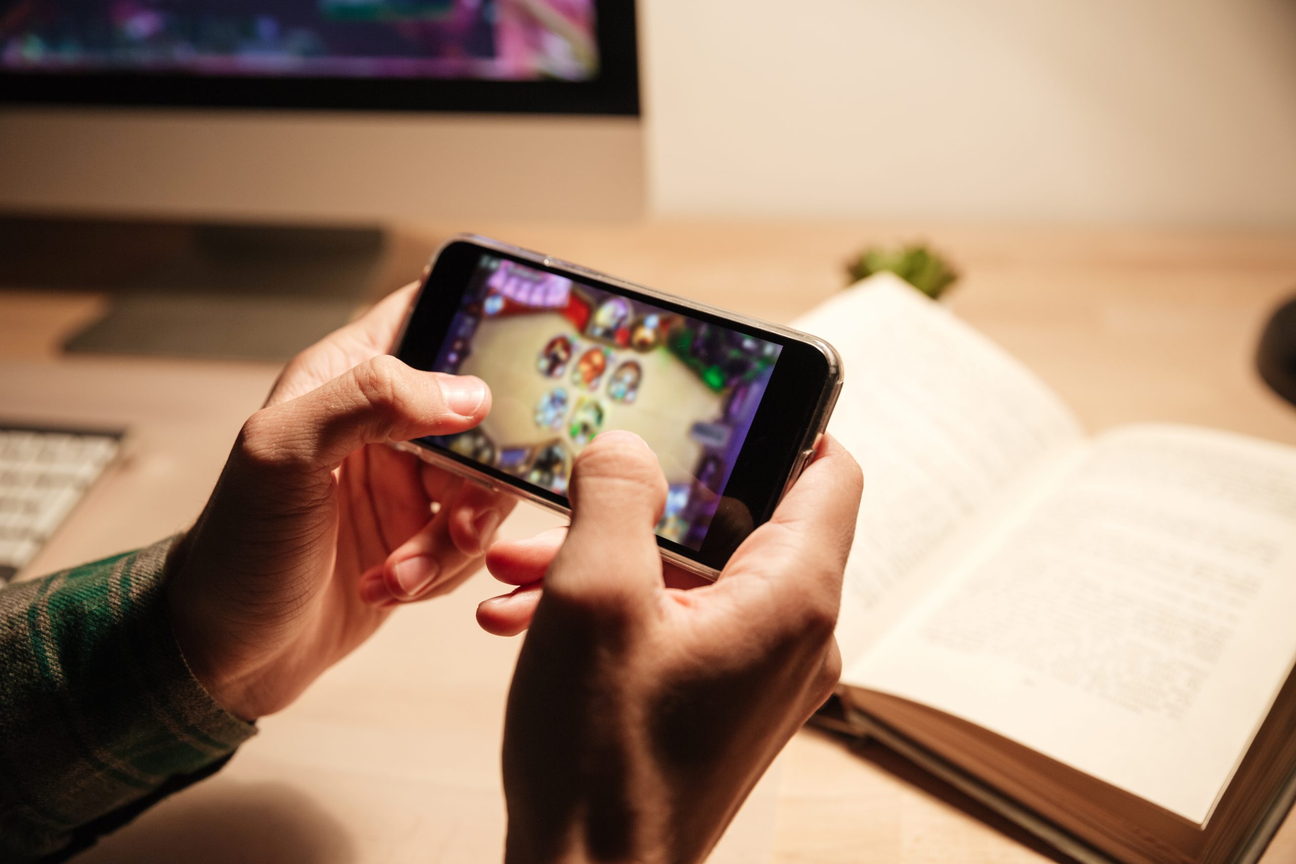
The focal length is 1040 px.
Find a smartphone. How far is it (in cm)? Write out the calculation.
Location: (621, 378)
Opposite edges: (411, 313), (811, 456)
Apparent size = √((811 - 411)² + (456 - 313)²) = 425 px
True size ≈ 13.9 cm
Depth = focal length × true size / apparent size = 1040 × 13.9 / 425 = 34.0 cm
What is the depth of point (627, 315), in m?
0.342
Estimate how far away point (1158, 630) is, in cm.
35.2
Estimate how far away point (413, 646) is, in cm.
39.5
